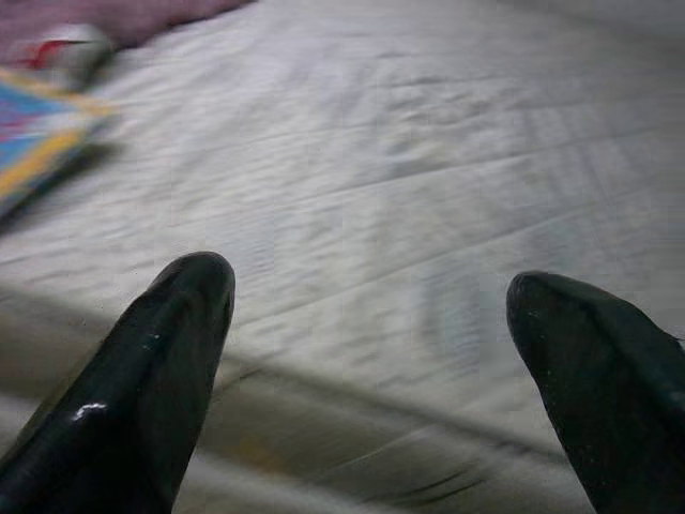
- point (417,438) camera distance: 22.2 centimetres
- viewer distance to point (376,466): 22.5 centimetres
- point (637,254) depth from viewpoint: 37.3 centimetres
